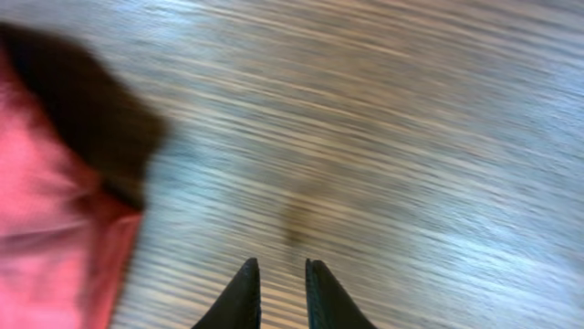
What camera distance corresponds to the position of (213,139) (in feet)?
0.313

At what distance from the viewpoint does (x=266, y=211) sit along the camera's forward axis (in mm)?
103

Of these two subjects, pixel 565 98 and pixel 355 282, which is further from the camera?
pixel 355 282

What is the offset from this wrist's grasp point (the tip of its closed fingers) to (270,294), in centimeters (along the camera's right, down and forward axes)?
(-0.7, 1.8, 2.5)

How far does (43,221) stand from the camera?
9.6cm

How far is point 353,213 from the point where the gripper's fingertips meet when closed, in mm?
28

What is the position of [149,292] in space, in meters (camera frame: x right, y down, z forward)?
(-0.063, 0.059, 0.133)

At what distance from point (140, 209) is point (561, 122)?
0.136 m

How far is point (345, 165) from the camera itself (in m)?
0.091

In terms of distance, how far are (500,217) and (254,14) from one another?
0.093 m

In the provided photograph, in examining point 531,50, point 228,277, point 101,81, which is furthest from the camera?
point 228,277

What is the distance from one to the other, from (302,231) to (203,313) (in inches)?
2.65

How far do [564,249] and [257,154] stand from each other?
0.099 meters

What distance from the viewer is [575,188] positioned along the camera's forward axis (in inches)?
3.24

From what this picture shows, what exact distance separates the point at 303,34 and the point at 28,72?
0.092 metres

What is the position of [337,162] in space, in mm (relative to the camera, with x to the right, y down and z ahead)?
(15, 0, 91)

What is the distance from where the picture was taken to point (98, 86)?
94 millimetres

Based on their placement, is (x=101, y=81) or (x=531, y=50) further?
(x=101, y=81)

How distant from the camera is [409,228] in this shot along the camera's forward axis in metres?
0.096

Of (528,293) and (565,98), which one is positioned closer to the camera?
(565,98)

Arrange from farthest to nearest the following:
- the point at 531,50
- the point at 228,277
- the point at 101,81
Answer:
the point at 228,277
the point at 101,81
the point at 531,50

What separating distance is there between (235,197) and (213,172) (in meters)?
0.012

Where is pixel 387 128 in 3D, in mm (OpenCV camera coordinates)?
(28, -10, 84)

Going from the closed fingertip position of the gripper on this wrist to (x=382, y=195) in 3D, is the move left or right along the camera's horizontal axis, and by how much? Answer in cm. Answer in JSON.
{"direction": "right", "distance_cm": 3.0}

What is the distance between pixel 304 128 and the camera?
88 mm

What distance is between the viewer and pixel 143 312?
14.0cm

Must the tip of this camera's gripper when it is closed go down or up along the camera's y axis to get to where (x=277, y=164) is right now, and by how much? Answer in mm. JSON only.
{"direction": "up", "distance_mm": 34}
